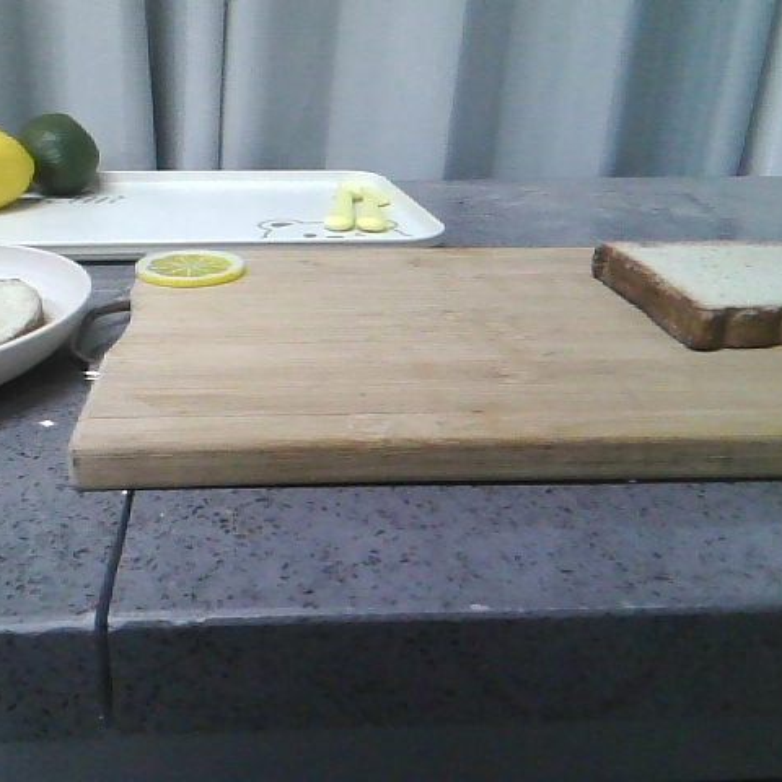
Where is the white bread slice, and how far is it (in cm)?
(706, 310), 32.1 cm
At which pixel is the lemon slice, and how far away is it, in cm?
(222, 269), 41.2 cm
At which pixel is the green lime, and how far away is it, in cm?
(67, 155), 65.7 cm
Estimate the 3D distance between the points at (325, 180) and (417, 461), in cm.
52.8
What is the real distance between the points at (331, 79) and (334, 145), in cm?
6.6
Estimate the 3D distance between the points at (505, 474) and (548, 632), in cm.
6.2
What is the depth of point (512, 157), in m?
0.872
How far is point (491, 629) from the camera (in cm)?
21.1
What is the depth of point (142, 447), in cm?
25.4
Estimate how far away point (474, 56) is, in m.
0.802
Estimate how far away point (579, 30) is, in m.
0.794
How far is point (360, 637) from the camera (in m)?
0.210
